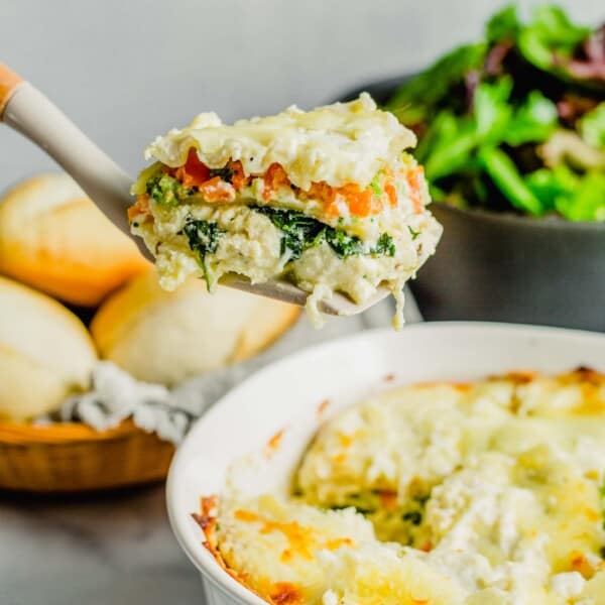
how long is the lasagna slice @ (289, 203)
(A) 6cm
(B) 9cm
(C) 4cm
-> B
Ranking the bread roll @ (184, 328) and the lasagna slice @ (289, 203) by distance from the camera, which comes out farther?
(A) the lasagna slice
(B) the bread roll
-> B
